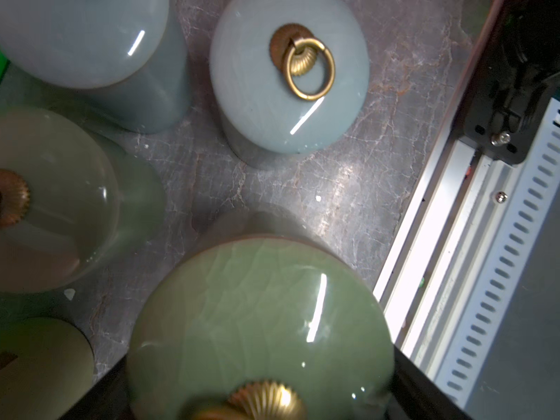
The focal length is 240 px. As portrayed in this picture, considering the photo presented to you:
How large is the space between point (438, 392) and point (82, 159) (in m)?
0.151

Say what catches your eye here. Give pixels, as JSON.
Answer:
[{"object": "green canister", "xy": [255, 309]}]

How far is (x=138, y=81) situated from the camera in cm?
11.1

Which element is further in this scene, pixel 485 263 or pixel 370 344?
pixel 485 263

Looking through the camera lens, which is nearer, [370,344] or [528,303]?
[370,344]

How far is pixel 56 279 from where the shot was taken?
10.0 cm

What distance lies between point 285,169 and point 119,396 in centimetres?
16.8

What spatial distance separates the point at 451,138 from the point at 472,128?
1.5 centimetres

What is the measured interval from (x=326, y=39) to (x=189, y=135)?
124 mm

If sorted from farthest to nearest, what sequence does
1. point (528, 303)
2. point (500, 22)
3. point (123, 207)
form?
point (528, 303) > point (500, 22) > point (123, 207)

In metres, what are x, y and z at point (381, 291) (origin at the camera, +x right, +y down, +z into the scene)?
(0.091, 0.069, 0.223)

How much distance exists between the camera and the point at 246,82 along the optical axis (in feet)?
0.348

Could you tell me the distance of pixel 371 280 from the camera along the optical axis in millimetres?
221

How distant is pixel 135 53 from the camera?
10.2 cm

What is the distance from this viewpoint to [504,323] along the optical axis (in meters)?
0.244

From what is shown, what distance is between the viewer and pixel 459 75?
227mm

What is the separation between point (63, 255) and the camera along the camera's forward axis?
99 mm

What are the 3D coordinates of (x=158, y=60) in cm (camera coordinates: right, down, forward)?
(-6.1, -7.0, 11.3)
